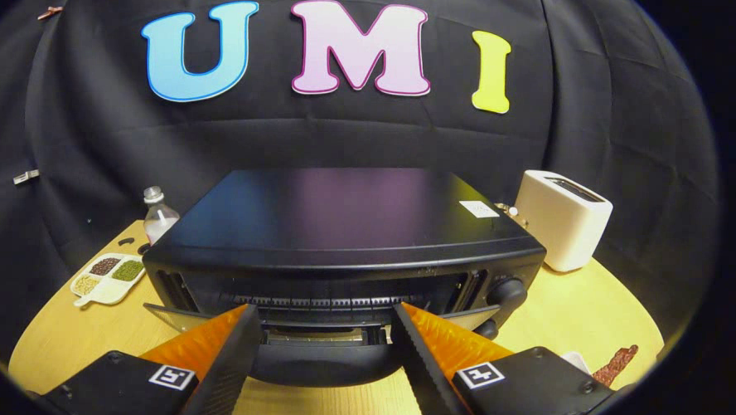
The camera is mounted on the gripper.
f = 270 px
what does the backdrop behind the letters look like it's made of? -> black fabric
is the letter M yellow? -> no, it's pink
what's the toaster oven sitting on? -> a light wood table
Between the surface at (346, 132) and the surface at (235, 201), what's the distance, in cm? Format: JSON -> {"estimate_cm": 46.0}
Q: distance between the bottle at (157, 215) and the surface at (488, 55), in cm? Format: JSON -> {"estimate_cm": 90.5}
